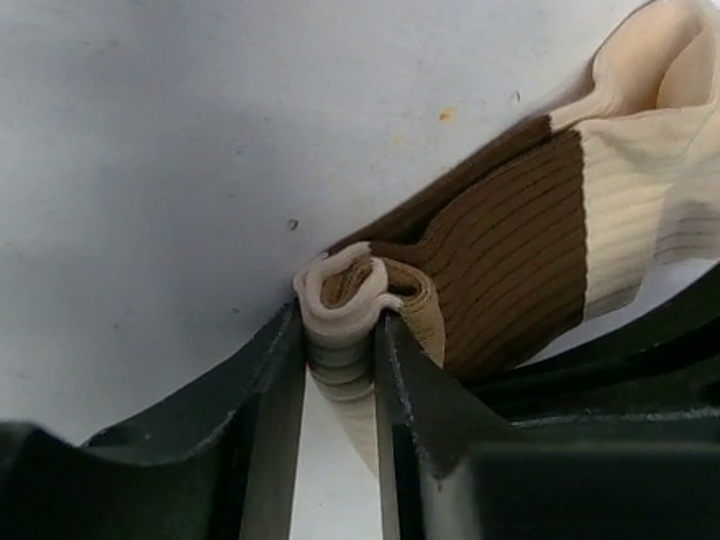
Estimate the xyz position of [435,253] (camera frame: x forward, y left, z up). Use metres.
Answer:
(0.158, -0.019, 0.004)

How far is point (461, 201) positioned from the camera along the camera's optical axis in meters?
0.16

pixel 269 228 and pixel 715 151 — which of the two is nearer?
pixel 269 228

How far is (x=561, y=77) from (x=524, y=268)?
52 millimetres

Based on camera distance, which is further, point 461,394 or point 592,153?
point 592,153

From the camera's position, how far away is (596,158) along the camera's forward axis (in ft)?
0.56

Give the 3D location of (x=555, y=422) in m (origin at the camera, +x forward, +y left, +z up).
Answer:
(0.165, -0.050, -0.039)

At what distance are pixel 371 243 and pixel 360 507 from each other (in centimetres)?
10.1

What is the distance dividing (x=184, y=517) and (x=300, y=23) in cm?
8.8

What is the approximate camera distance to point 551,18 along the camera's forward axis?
14.9 cm

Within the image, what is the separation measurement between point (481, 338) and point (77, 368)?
0.343 ft

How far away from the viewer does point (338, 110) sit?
132mm

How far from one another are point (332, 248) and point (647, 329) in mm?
96

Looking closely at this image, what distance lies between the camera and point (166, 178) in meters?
0.12

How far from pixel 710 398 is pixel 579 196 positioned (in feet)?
0.20

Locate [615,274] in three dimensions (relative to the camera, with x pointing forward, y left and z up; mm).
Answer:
(197, -79, -1)

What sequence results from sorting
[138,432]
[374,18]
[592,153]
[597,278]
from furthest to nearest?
[597,278] → [592,153] → [374,18] → [138,432]

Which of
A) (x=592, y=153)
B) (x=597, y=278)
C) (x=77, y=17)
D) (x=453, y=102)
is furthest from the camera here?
(x=597, y=278)

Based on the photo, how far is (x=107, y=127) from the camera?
0.11 m

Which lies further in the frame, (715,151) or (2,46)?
(715,151)

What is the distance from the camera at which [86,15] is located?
9.9cm

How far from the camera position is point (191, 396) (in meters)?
0.09

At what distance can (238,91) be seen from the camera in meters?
0.12
